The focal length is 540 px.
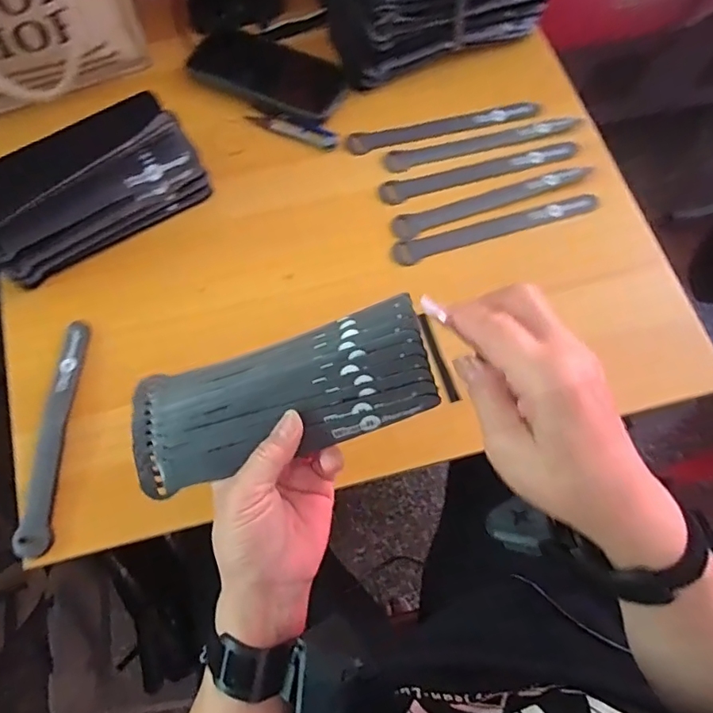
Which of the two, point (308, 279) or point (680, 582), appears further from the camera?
point (308, 279)

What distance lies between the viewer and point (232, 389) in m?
0.35

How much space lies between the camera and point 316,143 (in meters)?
0.55

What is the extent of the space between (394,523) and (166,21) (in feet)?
2.62

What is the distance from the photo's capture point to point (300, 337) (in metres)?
0.35

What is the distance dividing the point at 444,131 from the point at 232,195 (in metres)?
0.22

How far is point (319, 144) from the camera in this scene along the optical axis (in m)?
0.55

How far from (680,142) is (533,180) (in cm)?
97.7

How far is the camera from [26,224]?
45.5 centimetres

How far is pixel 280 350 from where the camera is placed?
13.88 inches

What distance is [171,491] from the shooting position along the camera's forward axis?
0.34m

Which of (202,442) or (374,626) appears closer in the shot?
(202,442)

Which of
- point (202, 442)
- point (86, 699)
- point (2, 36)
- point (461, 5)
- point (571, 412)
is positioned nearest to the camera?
point (571, 412)

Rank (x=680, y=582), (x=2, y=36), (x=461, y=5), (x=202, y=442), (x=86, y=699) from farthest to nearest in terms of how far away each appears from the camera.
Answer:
(x=86, y=699) > (x=461, y=5) > (x=2, y=36) > (x=202, y=442) > (x=680, y=582)

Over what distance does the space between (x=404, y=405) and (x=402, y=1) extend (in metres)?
0.40

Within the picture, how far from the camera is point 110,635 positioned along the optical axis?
0.83 metres

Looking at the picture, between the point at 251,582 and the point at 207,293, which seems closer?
the point at 251,582

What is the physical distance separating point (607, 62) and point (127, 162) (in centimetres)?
82.0

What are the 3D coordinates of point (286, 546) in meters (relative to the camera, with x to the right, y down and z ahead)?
(-0.043, 0.116, 0.319)

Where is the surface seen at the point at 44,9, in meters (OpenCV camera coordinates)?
(-0.276, -0.304, 0.477)

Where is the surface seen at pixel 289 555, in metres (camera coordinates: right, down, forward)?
(-0.042, 0.122, 0.319)

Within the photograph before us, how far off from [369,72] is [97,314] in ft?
1.18

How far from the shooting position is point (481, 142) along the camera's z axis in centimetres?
56.4
